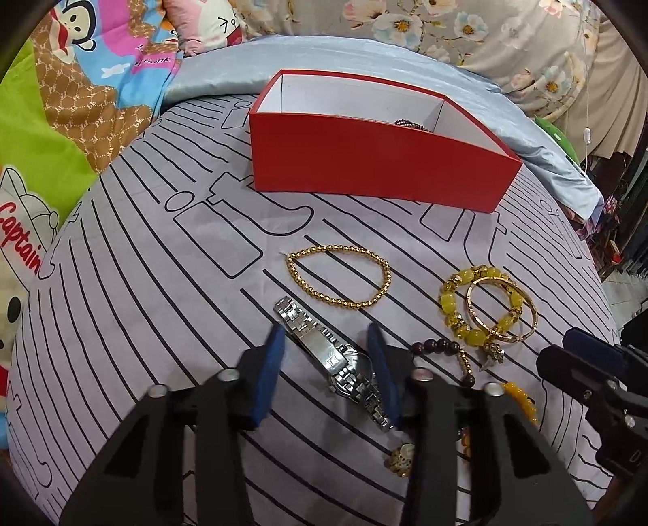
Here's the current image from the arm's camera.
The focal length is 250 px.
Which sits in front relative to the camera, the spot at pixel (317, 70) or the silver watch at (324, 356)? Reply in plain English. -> The silver watch at (324, 356) is the nearer one.
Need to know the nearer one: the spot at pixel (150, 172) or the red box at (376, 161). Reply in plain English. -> Looks like the red box at (376, 161).
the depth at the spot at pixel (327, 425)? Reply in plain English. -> Close to 101 millimeters.
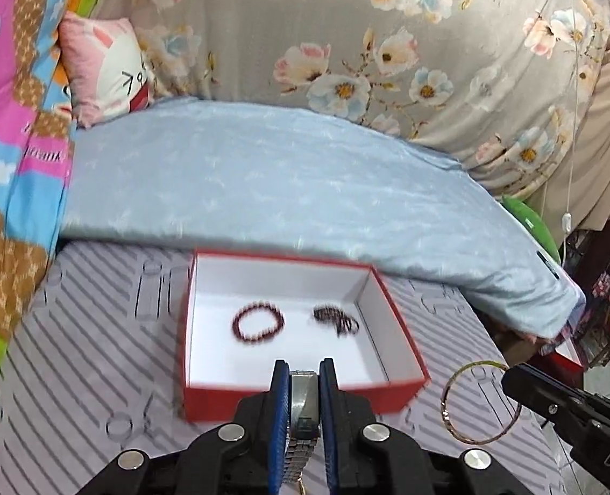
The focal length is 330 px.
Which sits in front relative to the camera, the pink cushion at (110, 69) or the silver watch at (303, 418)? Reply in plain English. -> The silver watch is the nearer one.
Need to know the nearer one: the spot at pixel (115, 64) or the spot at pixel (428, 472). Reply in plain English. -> Looks like the spot at pixel (428, 472).
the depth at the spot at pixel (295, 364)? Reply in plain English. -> Close to 343 millimeters.
